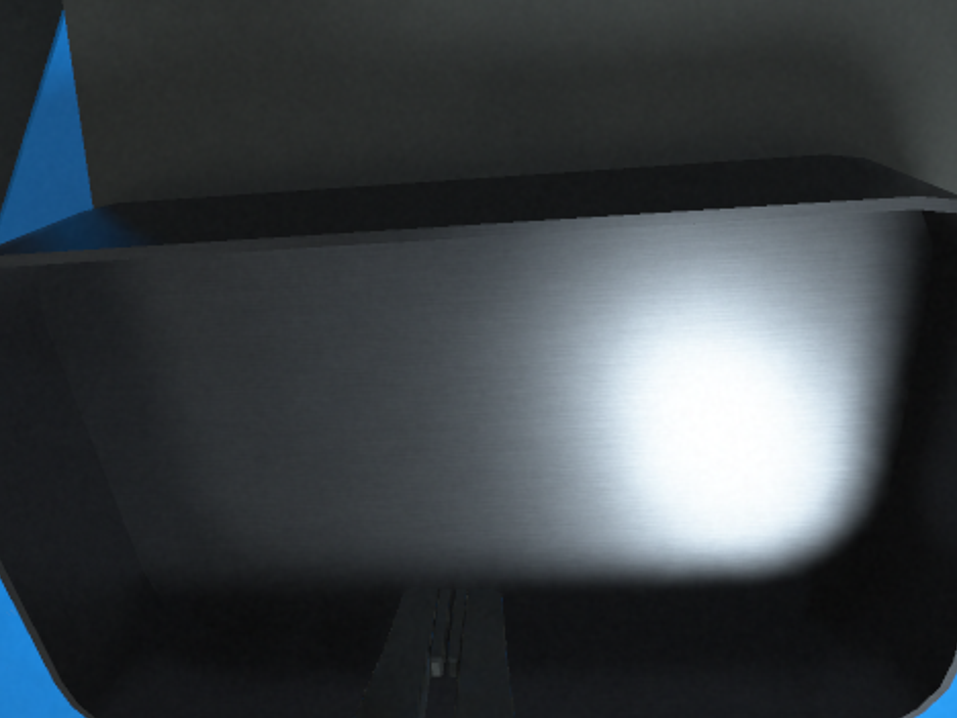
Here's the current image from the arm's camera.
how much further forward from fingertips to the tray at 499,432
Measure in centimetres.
8.8 cm
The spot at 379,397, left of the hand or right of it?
left
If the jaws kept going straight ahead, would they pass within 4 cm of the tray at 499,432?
yes
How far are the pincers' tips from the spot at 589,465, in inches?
3.9 in
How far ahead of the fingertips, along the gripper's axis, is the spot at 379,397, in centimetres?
8.9 cm
